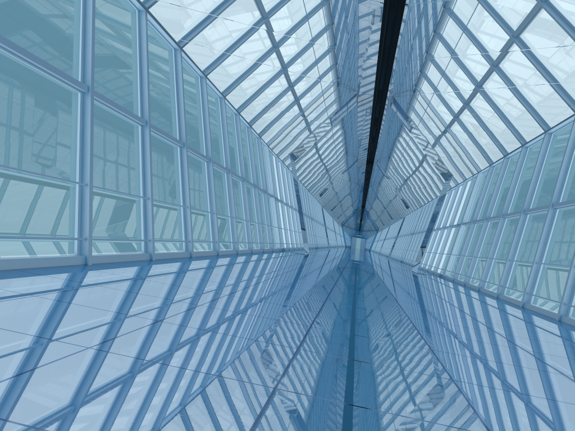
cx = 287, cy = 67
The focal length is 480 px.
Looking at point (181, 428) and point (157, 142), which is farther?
point (157, 142)

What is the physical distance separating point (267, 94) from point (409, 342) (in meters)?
8.74

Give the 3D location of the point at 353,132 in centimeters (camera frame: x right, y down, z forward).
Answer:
(185, 183, 1331)

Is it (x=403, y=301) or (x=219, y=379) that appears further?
(x=403, y=301)

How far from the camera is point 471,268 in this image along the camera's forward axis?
52.3 ft

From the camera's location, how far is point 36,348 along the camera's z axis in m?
2.37

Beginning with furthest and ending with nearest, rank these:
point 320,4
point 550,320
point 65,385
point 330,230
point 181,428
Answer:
point 330,230 → point 550,320 → point 320,4 → point 65,385 → point 181,428

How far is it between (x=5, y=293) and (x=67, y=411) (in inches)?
88.2

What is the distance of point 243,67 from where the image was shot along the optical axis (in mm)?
10931

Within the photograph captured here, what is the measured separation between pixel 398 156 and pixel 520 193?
1670cm

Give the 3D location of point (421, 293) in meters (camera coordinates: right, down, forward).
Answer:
(2.72, 4.59, 9.66)

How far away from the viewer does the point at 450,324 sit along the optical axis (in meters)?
5.69

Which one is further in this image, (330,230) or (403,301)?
(330,230)

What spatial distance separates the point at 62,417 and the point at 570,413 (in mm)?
2724

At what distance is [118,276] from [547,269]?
25546 mm

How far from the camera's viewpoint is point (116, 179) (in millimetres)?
32701

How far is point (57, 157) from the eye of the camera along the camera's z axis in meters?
37.3

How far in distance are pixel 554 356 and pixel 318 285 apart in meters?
4.03

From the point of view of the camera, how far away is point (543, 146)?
43.3 feet

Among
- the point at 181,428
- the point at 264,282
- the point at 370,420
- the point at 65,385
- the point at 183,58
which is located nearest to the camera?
the point at 181,428

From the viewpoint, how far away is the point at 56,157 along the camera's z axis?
123 ft

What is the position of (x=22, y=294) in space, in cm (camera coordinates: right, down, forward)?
(-198, 171, 356)

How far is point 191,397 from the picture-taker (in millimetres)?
2042
